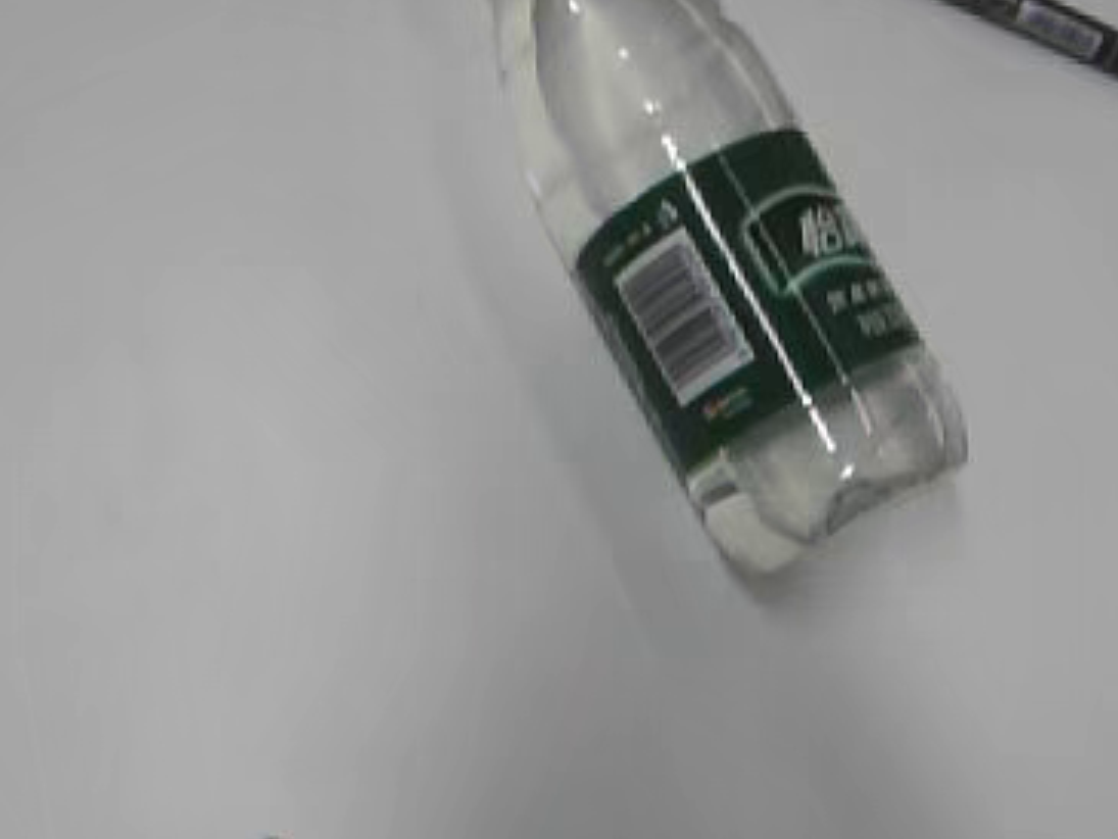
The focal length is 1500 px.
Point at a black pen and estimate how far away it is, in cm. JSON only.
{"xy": [1018, 10], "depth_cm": 36.7}
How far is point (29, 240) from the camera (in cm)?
34.7
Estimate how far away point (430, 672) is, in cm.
34.1
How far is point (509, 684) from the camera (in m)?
0.342
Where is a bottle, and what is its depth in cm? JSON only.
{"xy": [785, 381], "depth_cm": 30.1}
